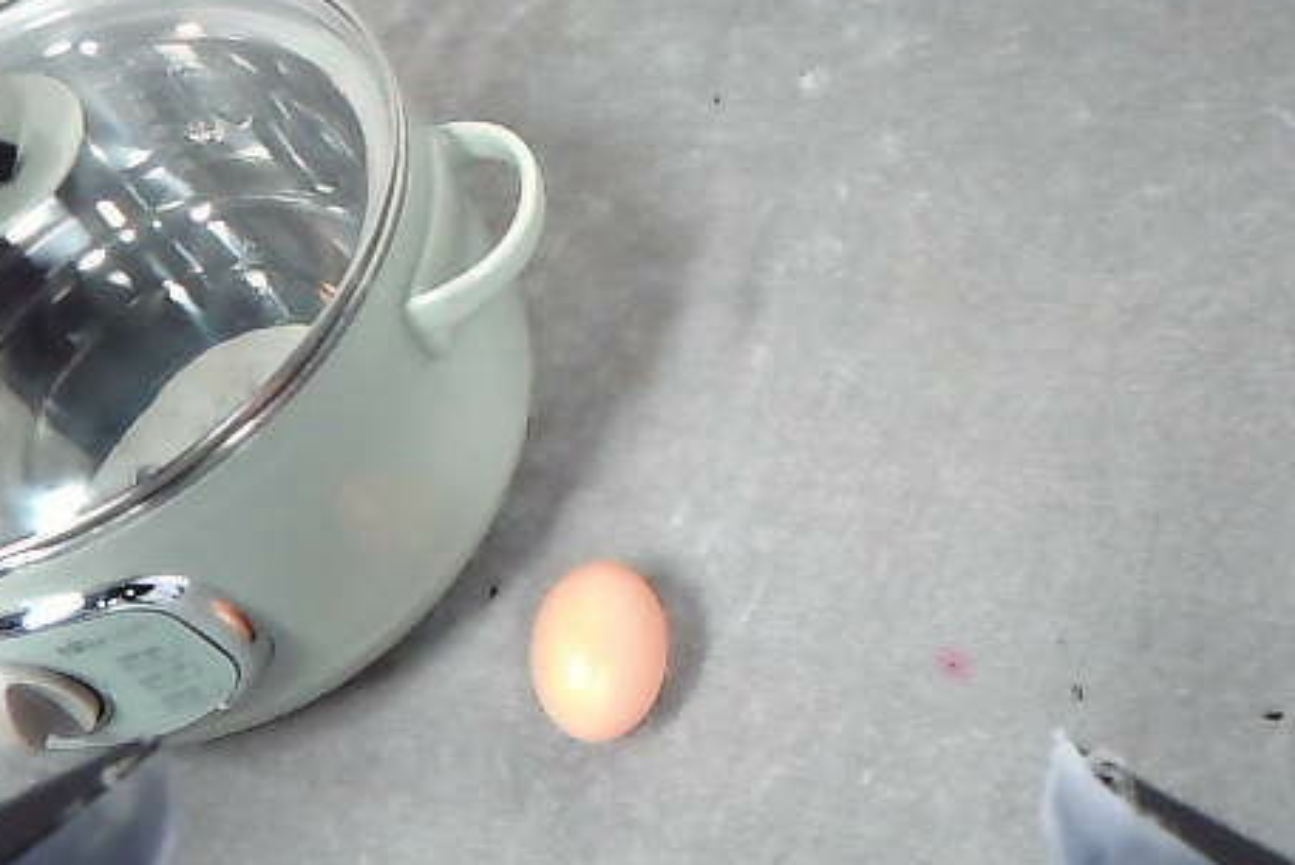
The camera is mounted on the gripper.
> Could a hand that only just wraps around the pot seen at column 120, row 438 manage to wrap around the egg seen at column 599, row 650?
Yes
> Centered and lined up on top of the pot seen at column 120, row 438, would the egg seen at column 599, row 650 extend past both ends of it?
No
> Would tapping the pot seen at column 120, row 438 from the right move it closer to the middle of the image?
No
